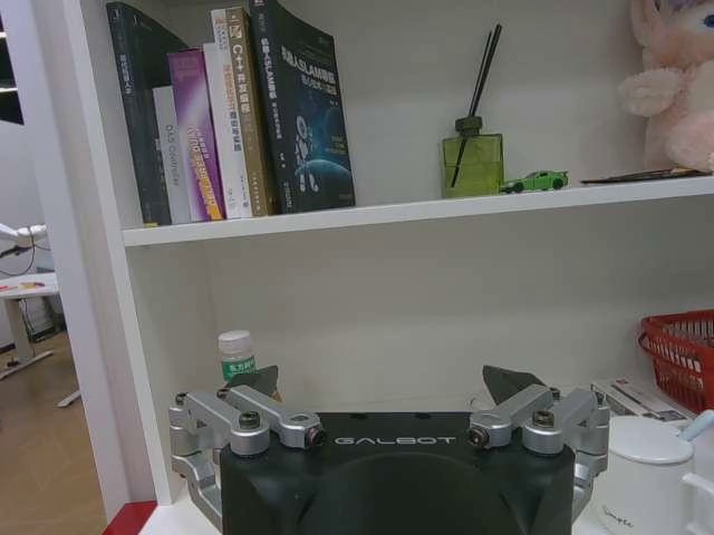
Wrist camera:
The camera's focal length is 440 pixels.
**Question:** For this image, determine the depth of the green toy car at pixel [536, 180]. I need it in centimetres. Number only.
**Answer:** 49.5

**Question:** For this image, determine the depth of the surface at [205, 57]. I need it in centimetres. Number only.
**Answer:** 51.2

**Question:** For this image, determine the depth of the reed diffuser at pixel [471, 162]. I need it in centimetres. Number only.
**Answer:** 66.3

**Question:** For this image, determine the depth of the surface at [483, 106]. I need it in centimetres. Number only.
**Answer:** 68.5

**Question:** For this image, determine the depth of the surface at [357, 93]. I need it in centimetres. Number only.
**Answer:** 67.8

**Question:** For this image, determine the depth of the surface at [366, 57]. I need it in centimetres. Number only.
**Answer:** 66.9

